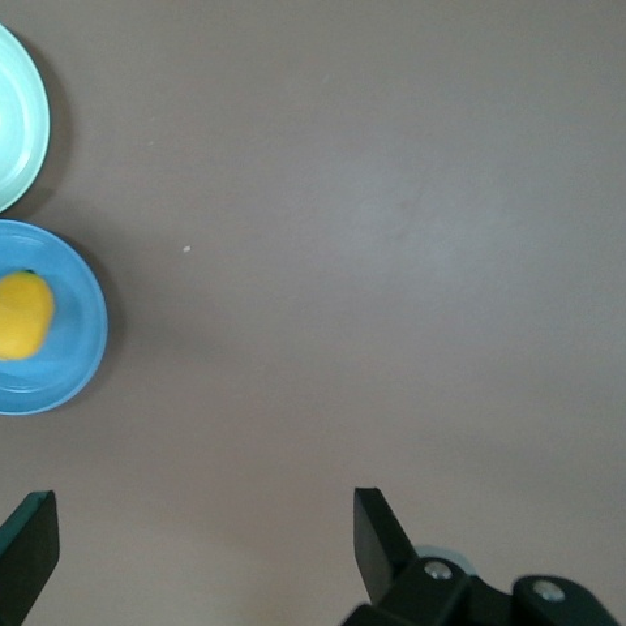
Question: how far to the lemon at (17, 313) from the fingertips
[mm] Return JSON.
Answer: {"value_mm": 361}

